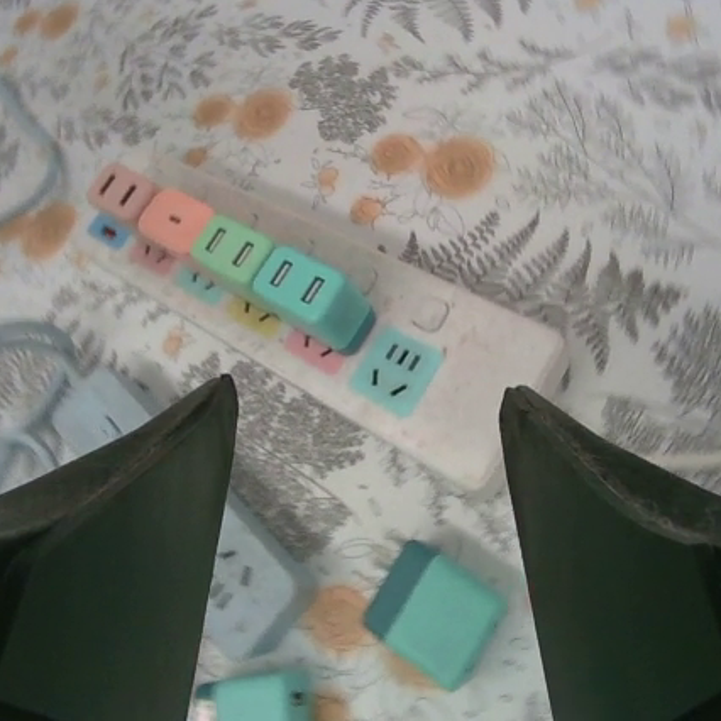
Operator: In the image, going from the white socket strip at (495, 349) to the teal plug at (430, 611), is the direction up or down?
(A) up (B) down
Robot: B
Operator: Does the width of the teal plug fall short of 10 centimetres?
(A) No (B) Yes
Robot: B
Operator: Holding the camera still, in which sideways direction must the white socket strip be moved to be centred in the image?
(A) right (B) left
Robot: B
